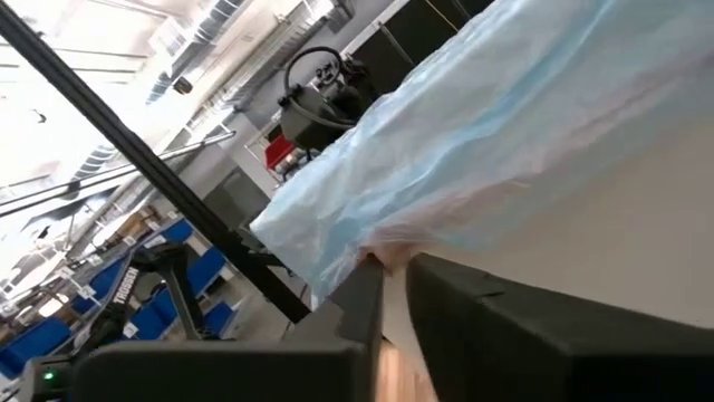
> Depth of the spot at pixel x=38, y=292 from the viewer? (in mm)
~3456 mm
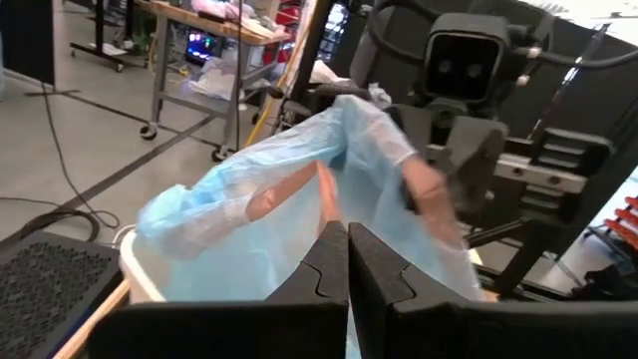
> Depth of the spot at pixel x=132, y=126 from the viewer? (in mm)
~2767 mm
